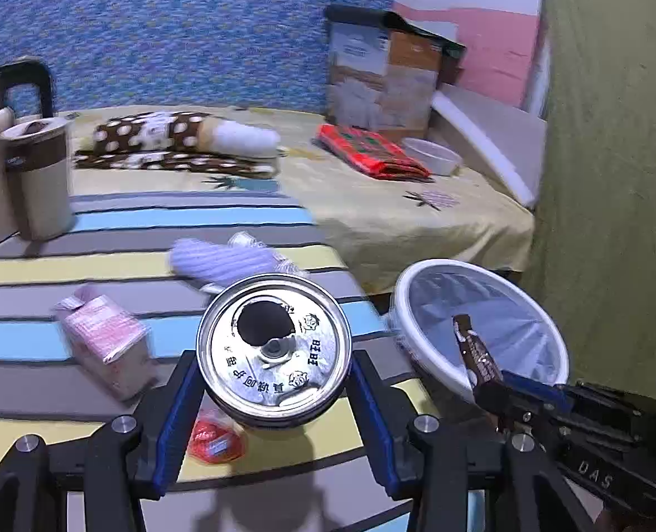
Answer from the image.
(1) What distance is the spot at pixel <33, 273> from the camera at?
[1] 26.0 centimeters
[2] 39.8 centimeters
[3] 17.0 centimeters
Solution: 1
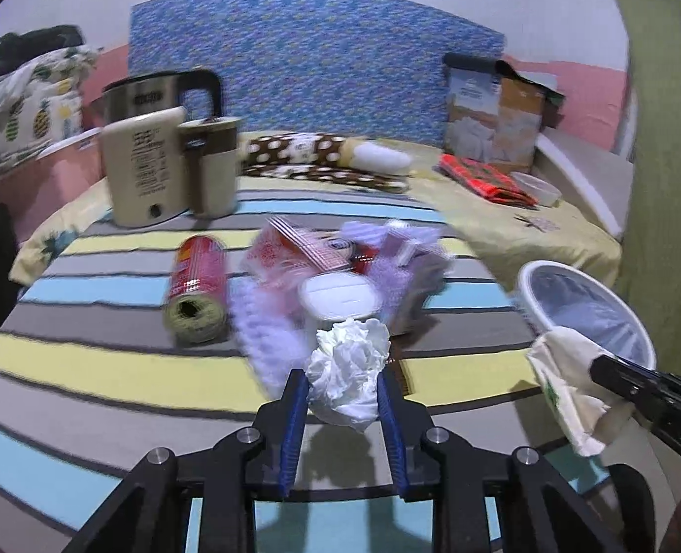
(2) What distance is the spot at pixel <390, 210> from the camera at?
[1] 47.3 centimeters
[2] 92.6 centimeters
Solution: 1
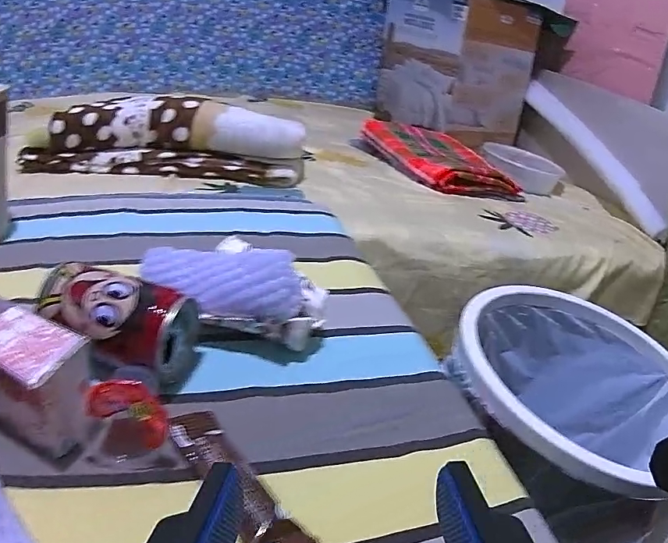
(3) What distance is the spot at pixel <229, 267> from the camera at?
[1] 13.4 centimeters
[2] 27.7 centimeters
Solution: 2
